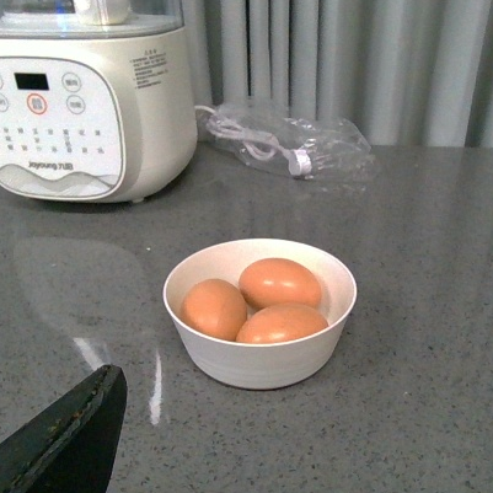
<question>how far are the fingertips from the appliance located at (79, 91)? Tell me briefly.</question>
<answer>That's about 414 millimetres.</answer>
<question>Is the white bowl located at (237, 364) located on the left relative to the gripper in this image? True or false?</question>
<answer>true</answer>
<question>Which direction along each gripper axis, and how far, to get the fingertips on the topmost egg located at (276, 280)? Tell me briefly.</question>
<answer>Go 8 millimetres left, 100 millimetres down and 202 millimetres forward.</answer>
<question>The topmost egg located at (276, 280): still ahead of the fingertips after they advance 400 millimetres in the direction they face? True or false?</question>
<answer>false</answer>
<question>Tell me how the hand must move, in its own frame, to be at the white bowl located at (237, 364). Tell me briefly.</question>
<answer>It's 29 millimetres left, 111 millimetres down and 132 millimetres forward.</answer>
